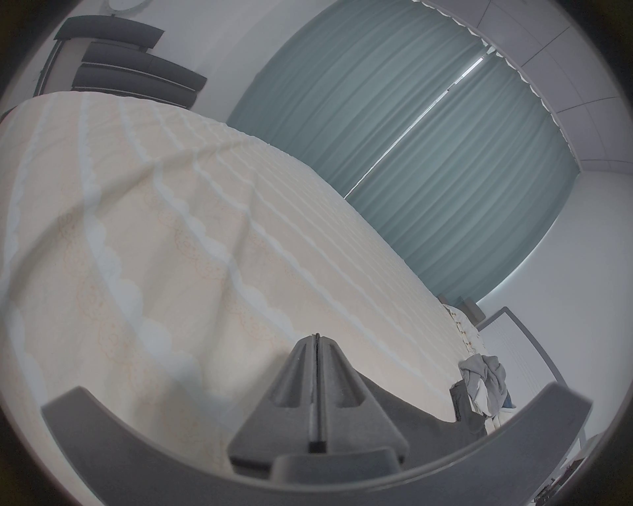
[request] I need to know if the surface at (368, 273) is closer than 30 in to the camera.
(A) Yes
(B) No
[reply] A
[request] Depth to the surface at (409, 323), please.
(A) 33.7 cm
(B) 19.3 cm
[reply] A
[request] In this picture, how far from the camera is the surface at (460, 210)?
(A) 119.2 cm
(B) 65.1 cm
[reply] A
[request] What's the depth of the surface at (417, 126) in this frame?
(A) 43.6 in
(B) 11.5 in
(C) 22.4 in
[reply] A
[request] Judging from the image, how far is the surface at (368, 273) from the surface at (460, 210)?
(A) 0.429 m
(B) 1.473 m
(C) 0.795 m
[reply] B
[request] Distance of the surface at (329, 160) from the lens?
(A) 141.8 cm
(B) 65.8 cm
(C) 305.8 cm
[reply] A
